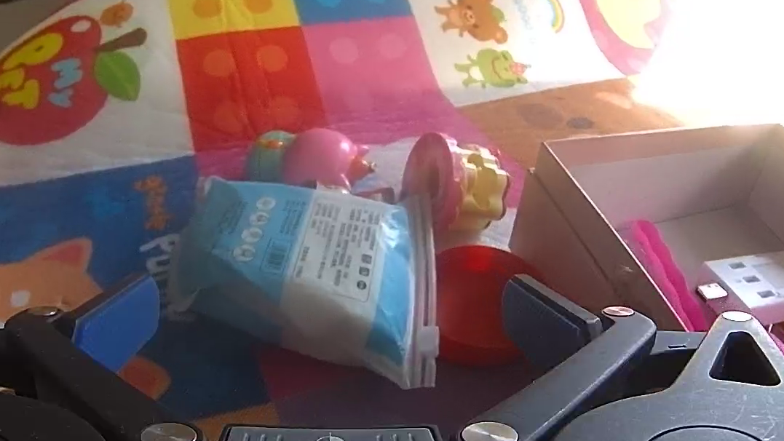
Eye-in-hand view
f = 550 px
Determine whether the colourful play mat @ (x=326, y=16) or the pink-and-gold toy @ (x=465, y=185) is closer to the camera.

The pink-and-gold toy is closest.

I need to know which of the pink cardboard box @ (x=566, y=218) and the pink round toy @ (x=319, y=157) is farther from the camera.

The pink round toy, it's more distant.

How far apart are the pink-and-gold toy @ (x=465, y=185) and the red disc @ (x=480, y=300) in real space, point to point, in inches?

I'd say 2.2 in.

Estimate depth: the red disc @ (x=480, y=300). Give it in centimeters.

Estimated at 23.6 cm.

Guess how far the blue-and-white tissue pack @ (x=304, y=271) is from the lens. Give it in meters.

Around 0.209 m.

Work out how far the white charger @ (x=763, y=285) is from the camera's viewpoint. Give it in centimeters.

About 20.5 cm from the camera.

